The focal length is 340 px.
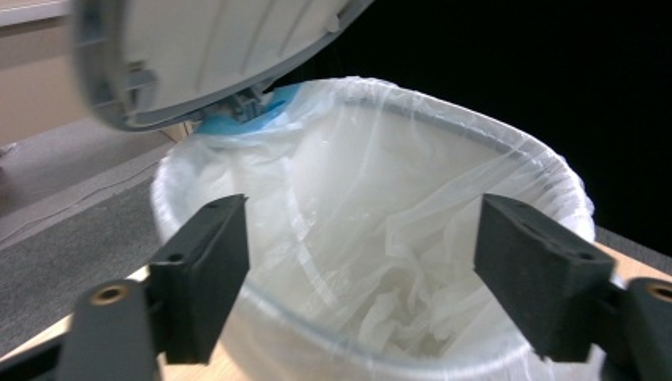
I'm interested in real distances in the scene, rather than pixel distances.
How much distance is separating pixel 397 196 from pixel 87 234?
1348 mm

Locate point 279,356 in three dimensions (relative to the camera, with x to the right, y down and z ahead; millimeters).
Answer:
(-20, 62, 127)

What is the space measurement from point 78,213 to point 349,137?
1.44m

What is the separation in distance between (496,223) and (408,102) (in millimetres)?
179

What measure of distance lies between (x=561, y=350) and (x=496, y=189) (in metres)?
0.16

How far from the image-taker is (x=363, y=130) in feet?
0.91

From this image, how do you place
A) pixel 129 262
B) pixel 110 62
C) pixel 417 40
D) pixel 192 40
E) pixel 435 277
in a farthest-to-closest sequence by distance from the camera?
1. pixel 129 262
2. pixel 417 40
3. pixel 435 277
4. pixel 192 40
5. pixel 110 62

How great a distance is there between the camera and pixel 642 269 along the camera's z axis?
43.0 cm

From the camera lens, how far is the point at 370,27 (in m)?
1.05

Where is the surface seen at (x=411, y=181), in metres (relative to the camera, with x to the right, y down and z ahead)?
(0.062, -0.006, 0.277)

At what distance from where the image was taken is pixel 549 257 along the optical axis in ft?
0.23

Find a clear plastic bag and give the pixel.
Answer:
(411, 197)

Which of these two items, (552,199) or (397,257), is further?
(397,257)

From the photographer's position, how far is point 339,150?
0.28 metres

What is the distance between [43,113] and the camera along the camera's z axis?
1146mm

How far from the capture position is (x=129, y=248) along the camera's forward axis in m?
1.19

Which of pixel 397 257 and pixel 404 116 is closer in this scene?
pixel 404 116

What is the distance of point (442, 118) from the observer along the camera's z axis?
24.1 centimetres
